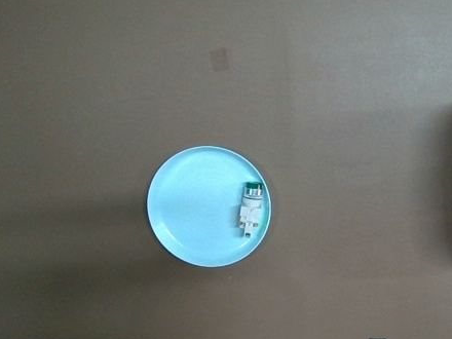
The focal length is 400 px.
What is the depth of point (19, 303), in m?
0.644
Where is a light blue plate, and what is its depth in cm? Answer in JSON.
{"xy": [195, 190], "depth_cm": 60.3}
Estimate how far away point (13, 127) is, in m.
0.589
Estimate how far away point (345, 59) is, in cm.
56.8
